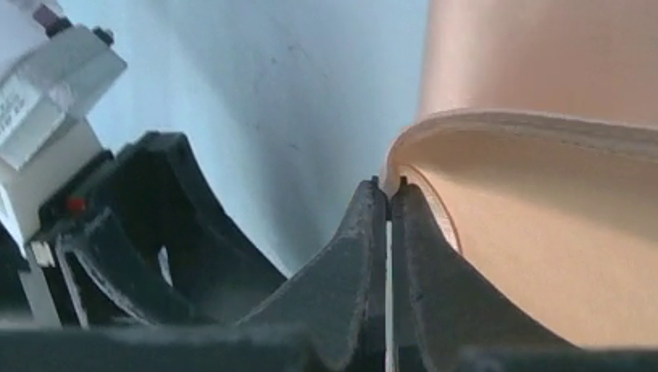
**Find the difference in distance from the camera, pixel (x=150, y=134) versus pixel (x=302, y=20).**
4.9 cm

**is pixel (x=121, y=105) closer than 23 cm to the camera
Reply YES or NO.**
NO

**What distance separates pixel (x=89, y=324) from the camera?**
26.8 cm

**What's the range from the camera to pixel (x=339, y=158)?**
27.5 cm

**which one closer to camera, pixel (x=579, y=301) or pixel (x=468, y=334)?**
Pixel (x=468, y=334)

